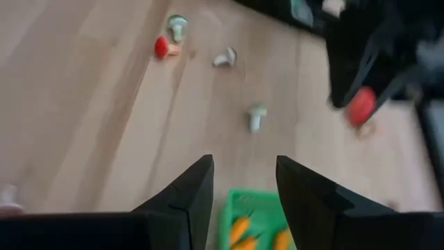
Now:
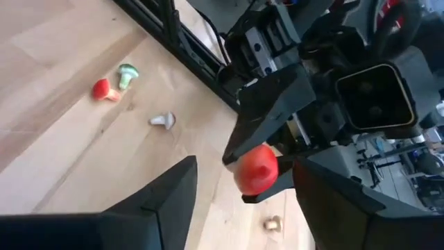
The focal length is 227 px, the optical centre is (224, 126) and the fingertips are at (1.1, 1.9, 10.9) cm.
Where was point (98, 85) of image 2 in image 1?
[157, 44]
